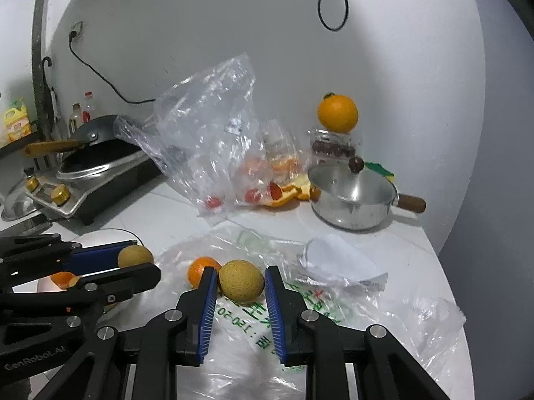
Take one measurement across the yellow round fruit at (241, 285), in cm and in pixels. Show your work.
True size ≈ 2.4 cm
Edges: (238, 259), (244, 302)
Size in the image = √((244 - 238)² + (302 - 259)²) = 43 px
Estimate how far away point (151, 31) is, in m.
0.53
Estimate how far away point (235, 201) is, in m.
0.40
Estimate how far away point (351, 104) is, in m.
0.42
